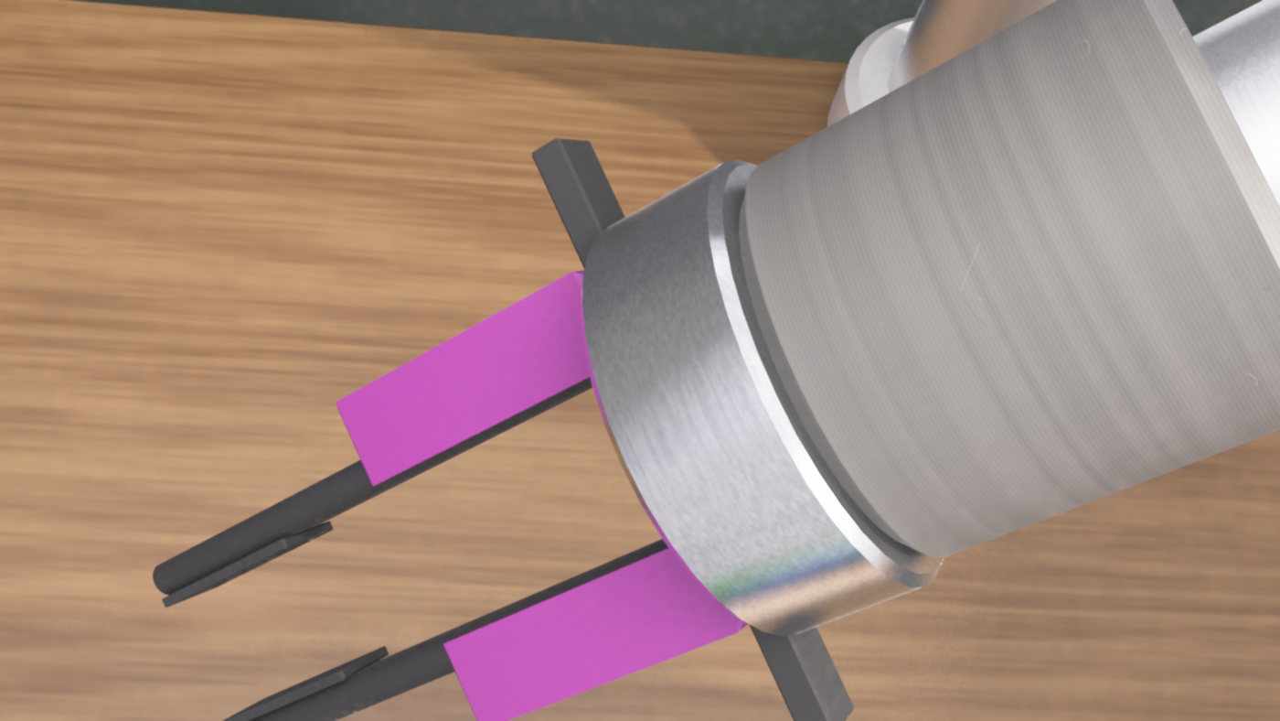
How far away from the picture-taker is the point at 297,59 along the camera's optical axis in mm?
480

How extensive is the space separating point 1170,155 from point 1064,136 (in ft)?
0.042

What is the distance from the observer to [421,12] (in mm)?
560

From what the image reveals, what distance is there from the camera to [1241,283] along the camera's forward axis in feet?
0.503

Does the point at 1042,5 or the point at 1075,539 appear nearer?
the point at 1042,5

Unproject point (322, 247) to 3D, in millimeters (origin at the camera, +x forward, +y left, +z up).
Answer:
(452, 110, 39)

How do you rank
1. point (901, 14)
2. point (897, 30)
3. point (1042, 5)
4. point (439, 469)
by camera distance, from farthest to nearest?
point (901, 14)
point (897, 30)
point (439, 469)
point (1042, 5)

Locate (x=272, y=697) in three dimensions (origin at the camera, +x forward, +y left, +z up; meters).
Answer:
(0.258, 0.073, -0.067)

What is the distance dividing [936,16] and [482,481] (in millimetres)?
208

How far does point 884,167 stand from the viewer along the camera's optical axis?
17.4 cm

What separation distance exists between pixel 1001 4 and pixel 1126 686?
0.219 metres

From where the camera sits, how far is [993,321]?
6.44 inches

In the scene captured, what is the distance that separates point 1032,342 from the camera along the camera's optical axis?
16.3 centimetres

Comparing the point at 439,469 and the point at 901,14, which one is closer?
the point at 439,469

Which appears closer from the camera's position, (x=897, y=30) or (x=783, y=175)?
(x=783, y=175)

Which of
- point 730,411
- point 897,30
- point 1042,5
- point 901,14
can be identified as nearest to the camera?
point 730,411

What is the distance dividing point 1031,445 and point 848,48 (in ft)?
1.430

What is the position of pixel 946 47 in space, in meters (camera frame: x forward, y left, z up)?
(0.415, -0.097, 0.100)

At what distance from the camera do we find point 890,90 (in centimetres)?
45.7

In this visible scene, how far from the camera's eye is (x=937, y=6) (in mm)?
410

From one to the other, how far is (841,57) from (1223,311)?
0.447m

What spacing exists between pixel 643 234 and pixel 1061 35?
0.211 feet

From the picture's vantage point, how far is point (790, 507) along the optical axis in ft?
0.582
